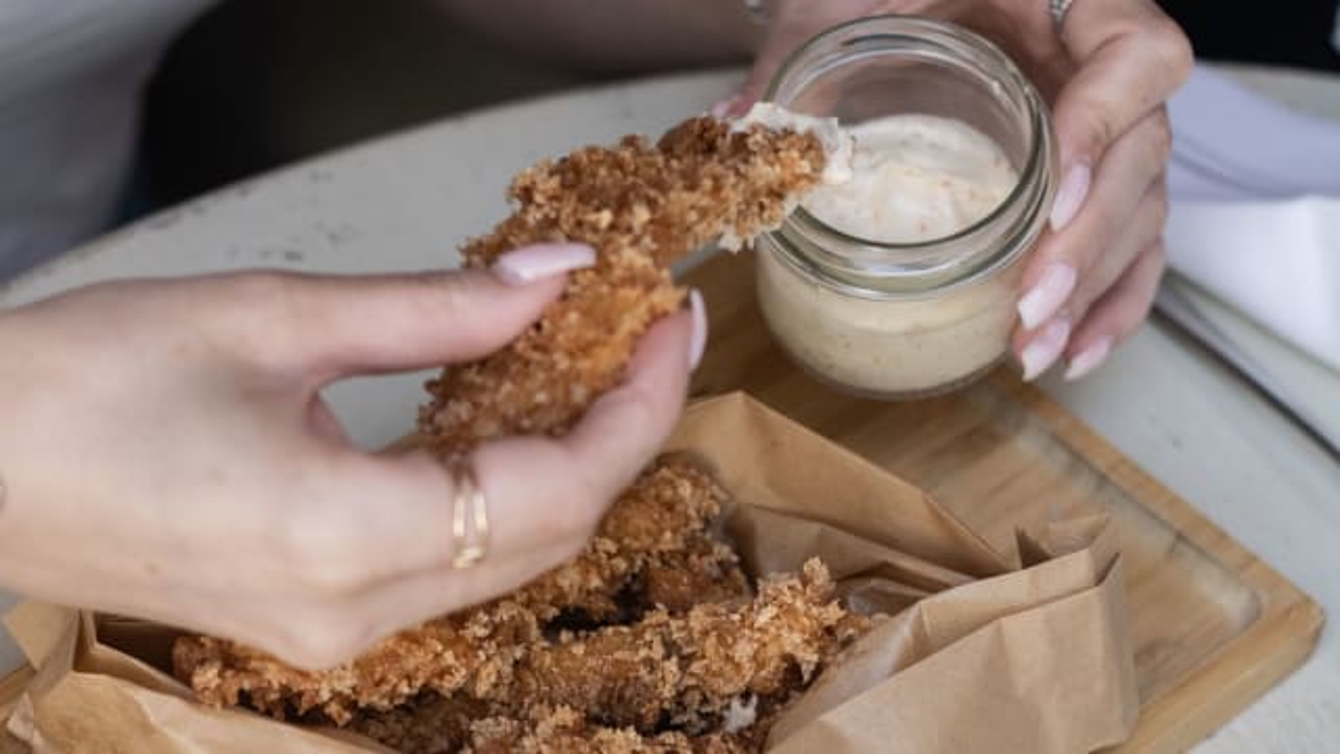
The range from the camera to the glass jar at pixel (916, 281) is 58.1 centimeters.
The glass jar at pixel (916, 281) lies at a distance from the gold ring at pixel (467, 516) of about 16.4 centimeters.
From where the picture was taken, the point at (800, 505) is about 59.0 centimeters away.
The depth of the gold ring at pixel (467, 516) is 45.5 centimeters.
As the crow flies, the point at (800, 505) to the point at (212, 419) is 17.9 centimeters.
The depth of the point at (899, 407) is 65.4 centimeters.
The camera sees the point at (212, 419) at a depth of 45.4 centimeters.
